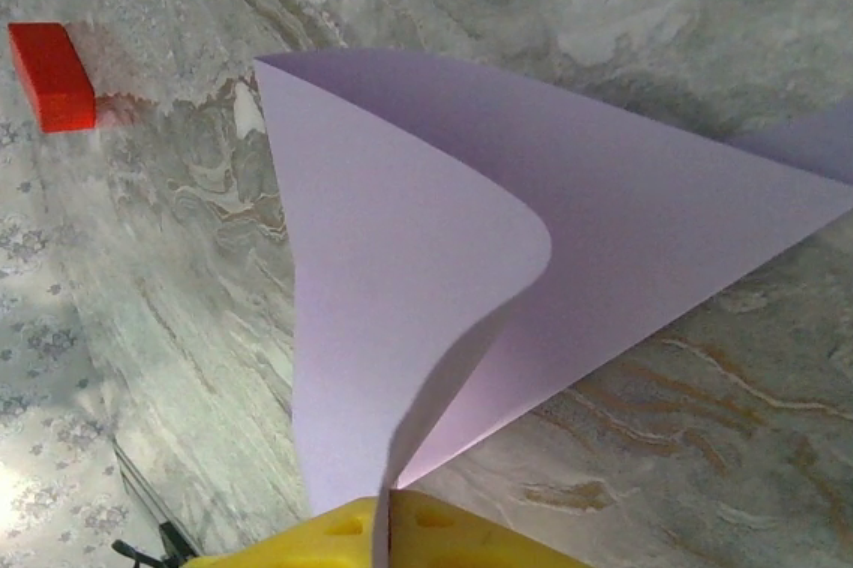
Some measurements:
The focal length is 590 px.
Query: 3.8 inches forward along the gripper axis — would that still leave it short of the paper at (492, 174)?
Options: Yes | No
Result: No
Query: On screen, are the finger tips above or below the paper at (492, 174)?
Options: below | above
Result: below
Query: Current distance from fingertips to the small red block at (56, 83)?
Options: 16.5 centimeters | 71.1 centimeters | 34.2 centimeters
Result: 34.2 centimeters
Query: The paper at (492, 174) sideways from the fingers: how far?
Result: 1.9 centimeters right.
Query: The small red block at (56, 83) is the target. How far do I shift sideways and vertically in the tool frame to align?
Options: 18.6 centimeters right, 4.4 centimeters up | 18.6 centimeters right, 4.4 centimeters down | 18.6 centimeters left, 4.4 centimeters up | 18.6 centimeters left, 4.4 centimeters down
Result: 18.6 centimeters left, 4.4 centimeters up
